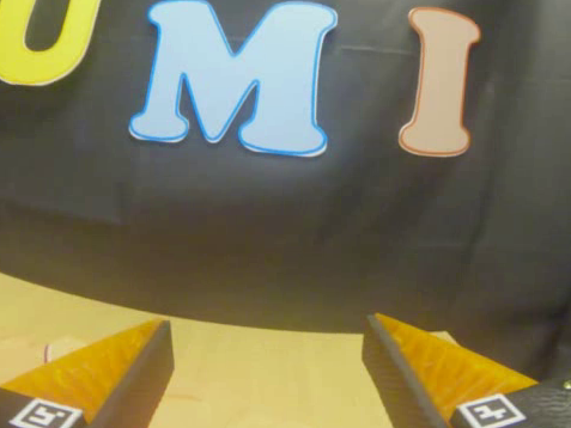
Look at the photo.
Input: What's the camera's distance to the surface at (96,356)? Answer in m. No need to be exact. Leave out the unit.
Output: 0.11
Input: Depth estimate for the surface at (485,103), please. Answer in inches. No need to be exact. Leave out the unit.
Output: 24
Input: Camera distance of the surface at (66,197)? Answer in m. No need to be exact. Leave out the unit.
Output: 0.61
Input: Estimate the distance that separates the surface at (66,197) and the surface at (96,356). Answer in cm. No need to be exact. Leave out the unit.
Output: 61
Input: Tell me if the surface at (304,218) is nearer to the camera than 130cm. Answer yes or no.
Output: Yes
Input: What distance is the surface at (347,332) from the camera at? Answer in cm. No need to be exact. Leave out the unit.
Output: 68
